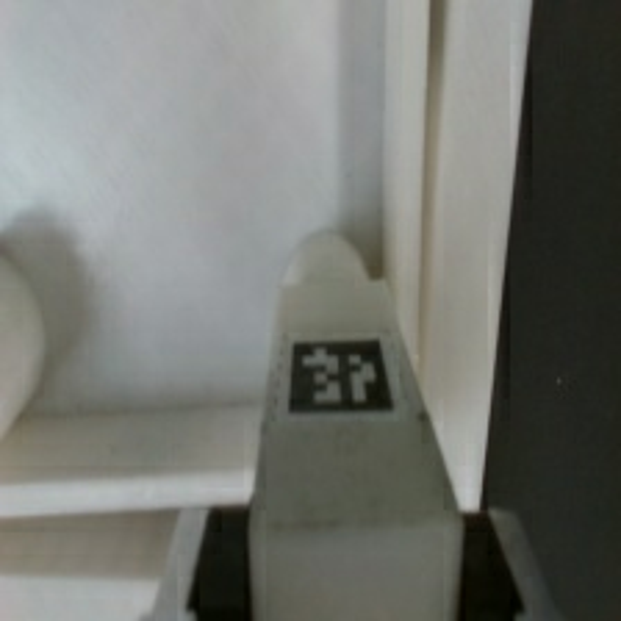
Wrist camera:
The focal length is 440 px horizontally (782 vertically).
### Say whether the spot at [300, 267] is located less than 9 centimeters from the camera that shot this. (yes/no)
No.

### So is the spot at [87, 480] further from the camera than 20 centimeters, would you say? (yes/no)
No.

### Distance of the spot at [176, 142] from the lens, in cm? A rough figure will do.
15 centimeters.

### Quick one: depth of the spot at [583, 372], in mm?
165 millimeters.

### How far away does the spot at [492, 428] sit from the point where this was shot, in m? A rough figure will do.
0.17 meters.

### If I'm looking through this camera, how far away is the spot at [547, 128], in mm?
147 millimeters.

